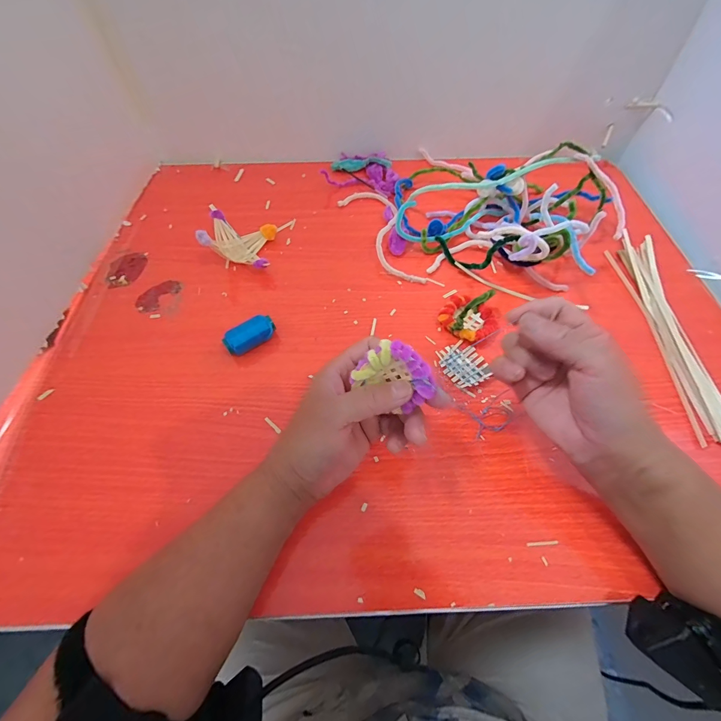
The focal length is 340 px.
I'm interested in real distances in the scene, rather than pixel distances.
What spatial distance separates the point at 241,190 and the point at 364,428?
1.425ft

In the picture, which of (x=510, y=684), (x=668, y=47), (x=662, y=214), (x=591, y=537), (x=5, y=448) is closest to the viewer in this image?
(x=591, y=537)

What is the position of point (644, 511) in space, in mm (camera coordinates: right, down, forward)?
(188, 100, 223)

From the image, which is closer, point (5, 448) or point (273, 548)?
point (273, 548)

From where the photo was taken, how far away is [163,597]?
206mm

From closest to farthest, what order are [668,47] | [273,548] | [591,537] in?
[273,548], [591,537], [668,47]

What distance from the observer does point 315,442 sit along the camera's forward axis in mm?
219

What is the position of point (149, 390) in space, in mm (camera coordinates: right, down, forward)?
(-215, 31, 343)

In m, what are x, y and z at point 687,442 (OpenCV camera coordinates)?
(0.307, 0.077, 0.316)

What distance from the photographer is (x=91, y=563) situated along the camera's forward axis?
0.875ft

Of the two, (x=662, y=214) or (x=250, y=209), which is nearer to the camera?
(x=250, y=209)

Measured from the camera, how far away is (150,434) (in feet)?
1.050

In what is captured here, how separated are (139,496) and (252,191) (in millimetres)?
433

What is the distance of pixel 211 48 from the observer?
1.608 ft

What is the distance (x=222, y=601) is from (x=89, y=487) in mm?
177

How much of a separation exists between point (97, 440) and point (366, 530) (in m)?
0.264

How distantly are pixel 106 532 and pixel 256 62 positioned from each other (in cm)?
64.2

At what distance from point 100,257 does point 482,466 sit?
520mm

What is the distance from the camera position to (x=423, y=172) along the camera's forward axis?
504 millimetres

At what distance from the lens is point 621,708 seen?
399 millimetres

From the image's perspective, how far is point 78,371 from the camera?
1.166 ft

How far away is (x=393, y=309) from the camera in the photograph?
0.393 meters

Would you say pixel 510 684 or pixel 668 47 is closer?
pixel 510 684
